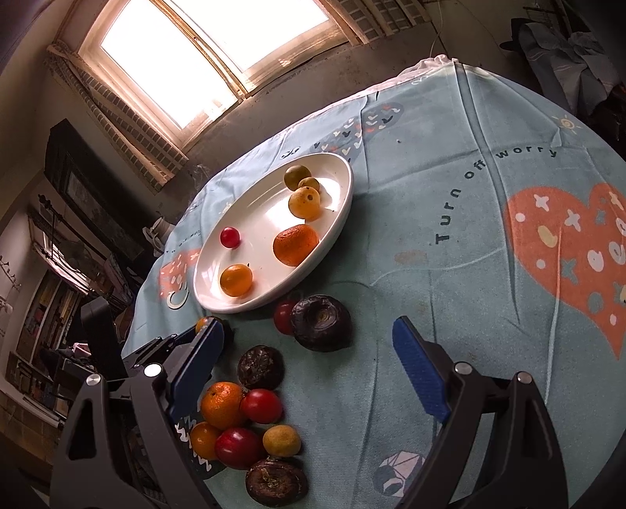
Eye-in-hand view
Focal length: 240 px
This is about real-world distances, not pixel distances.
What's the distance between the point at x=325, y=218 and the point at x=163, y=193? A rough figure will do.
About 1507 millimetres, straight-line.
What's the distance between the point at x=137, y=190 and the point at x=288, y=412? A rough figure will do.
About 1762 millimetres, straight-line.
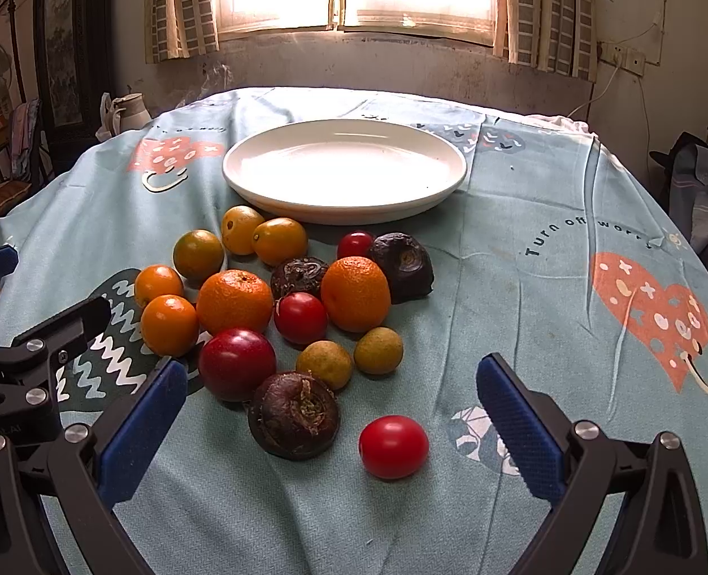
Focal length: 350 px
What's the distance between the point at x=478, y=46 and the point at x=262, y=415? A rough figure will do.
About 1203 millimetres, straight-line.
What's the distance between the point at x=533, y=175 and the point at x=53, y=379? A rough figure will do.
About 452 millimetres, straight-line.
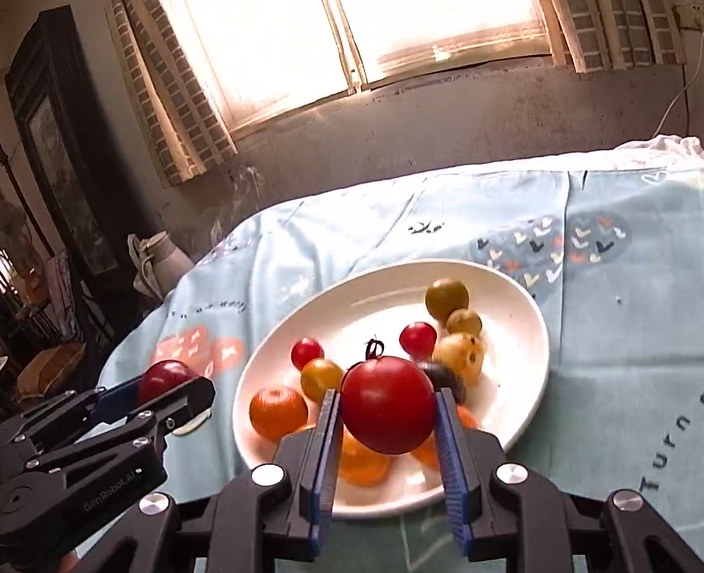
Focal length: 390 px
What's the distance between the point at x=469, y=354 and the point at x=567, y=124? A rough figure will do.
About 924 millimetres, straight-line.
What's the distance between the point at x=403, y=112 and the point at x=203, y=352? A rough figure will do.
About 874 millimetres, straight-line.
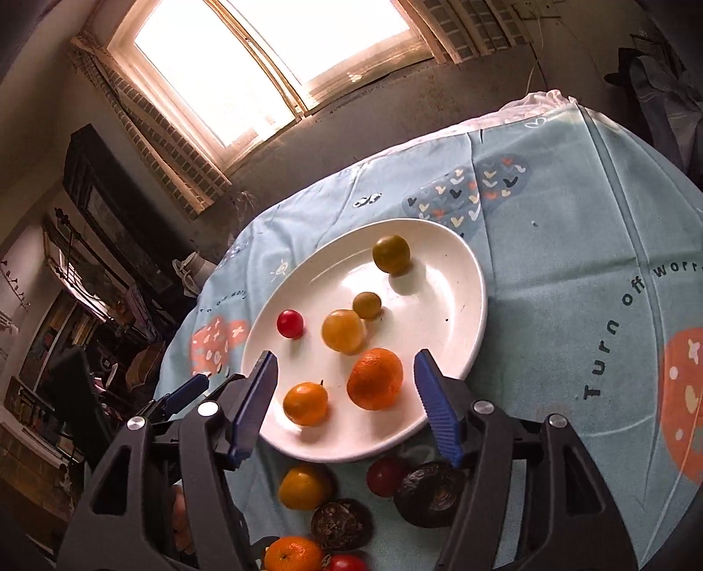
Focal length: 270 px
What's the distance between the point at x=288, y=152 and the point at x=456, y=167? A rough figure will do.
About 897 millimetres, straight-line.
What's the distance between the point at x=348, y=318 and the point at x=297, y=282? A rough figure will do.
About 130 millimetres, straight-line.
